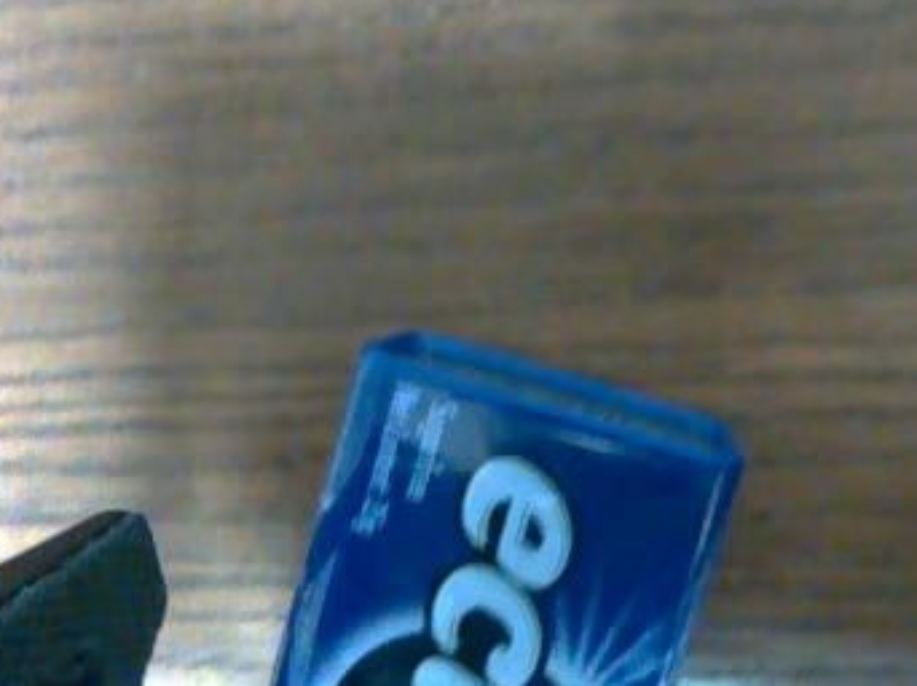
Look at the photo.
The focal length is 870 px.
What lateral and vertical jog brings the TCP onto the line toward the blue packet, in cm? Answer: Left 0.3 cm, up 1.5 cm.
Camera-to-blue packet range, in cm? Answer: 8.3 cm.
